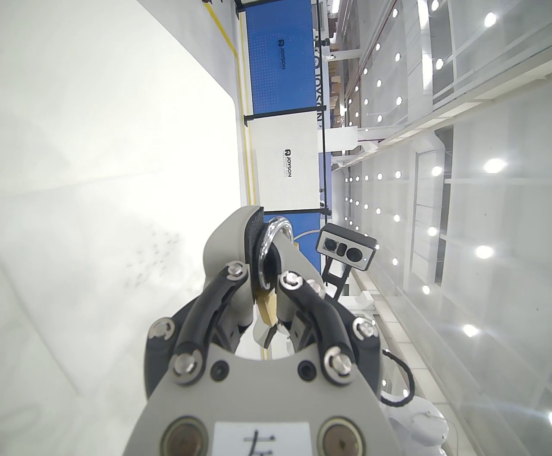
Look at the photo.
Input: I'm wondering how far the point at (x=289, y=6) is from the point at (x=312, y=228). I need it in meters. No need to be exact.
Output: My estimate is 3.0m.
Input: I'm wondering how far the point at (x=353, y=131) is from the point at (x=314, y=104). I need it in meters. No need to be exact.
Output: My estimate is 8.5m.
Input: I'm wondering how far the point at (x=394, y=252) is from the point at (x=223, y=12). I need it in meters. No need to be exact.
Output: My estimate is 10.6m.
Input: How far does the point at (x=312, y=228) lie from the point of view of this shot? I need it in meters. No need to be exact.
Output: The camera is 3.2m from the point at (x=312, y=228).
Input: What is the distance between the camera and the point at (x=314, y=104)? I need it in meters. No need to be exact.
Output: I'd say 2.8m.
